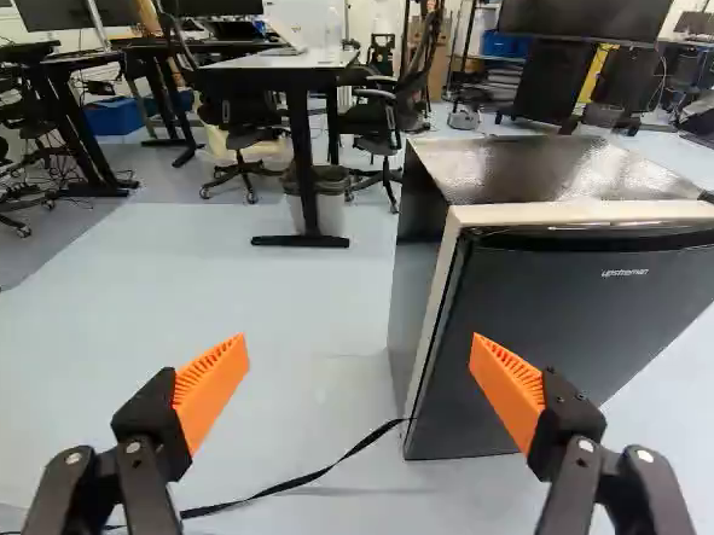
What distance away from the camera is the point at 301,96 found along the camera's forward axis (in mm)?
945

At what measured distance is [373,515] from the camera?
74.8cm

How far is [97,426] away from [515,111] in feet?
15.87

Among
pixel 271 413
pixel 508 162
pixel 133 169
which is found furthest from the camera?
pixel 133 169

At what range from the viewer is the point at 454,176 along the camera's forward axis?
0.49 metres

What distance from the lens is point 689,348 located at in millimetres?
1135

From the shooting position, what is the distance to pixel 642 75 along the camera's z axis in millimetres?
3235

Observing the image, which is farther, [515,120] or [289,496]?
[515,120]

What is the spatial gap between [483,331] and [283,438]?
766mm

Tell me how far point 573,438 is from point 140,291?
5.800 feet

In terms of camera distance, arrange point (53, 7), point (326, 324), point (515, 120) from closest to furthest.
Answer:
point (326, 324) < point (53, 7) < point (515, 120)

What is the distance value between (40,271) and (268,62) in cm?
173.8

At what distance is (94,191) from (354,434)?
2.75 metres

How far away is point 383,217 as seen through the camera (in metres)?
1.95

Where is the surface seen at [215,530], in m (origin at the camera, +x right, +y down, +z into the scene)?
(-0.373, 0.696, 0.729)

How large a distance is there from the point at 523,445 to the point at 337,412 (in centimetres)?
94.8

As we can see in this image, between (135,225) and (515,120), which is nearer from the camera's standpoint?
(135,225)

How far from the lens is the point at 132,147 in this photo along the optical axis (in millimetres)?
3274

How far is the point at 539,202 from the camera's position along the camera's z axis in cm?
41.7

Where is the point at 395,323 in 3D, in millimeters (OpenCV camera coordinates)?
(122, 175, 894)

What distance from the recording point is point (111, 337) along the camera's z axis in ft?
4.01

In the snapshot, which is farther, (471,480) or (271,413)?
(271,413)

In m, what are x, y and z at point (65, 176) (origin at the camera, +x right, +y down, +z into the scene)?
(-2.606, -0.810, 2.579)
